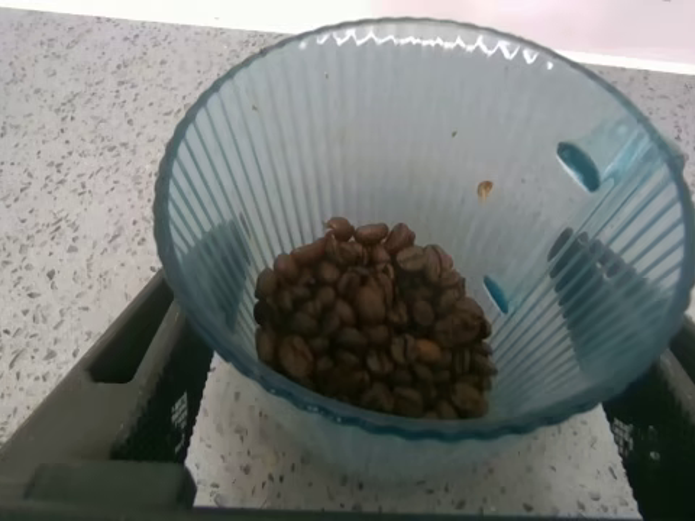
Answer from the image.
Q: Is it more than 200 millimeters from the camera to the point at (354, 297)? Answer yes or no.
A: no
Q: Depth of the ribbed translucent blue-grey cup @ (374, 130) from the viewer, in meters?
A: ~0.134 meters
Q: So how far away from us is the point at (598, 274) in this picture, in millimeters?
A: ~106 millimeters
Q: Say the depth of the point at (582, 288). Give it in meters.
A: ~0.111 meters
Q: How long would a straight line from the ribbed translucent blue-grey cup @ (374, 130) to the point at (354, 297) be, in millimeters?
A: ~48 millimeters
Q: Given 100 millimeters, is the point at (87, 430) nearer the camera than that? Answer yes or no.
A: yes
